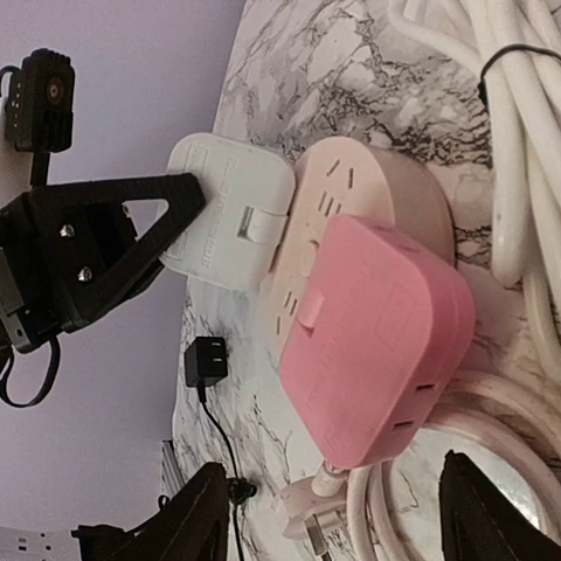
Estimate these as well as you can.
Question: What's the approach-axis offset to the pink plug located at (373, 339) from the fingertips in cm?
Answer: ~2.2 cm

